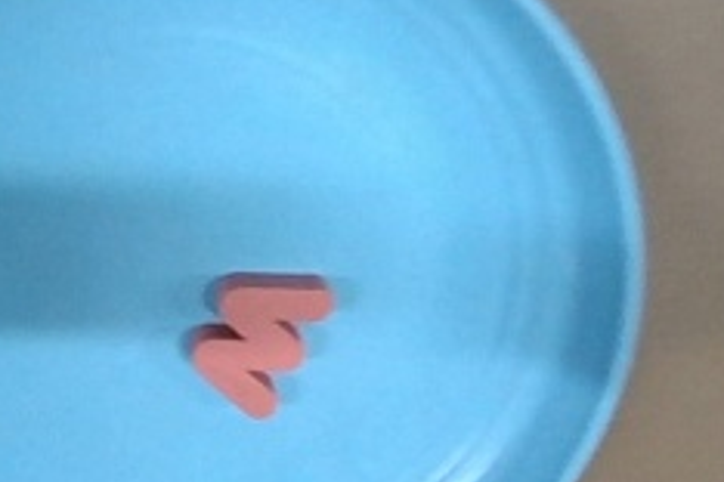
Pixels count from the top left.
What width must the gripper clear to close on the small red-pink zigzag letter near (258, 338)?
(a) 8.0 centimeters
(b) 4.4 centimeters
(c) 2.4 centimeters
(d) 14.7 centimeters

(c)

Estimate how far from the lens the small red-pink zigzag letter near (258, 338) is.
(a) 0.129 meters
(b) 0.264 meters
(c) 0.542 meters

(b)

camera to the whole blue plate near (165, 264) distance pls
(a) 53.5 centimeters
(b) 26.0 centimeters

(b)

